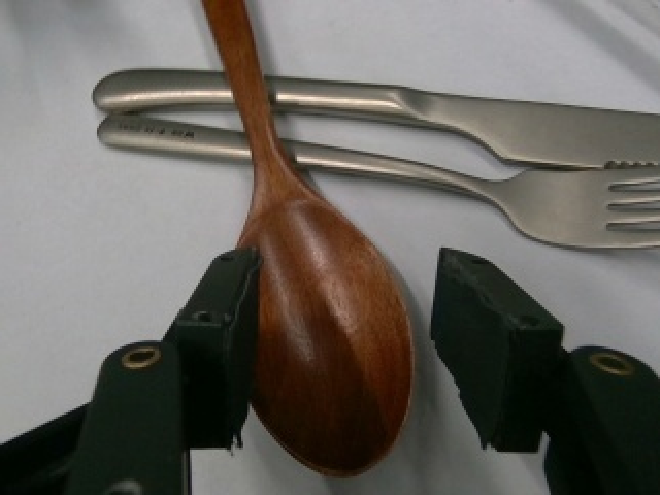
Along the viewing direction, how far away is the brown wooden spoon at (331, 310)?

Approximately 0.091 m

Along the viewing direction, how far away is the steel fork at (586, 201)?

Approximately 0.120 m

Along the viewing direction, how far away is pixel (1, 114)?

Approximately 0.162 m

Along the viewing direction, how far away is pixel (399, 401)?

Approximately 0.084 m

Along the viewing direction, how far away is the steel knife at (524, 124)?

Approximately 0.130 m

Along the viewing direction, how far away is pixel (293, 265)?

Approximately 0.096 m

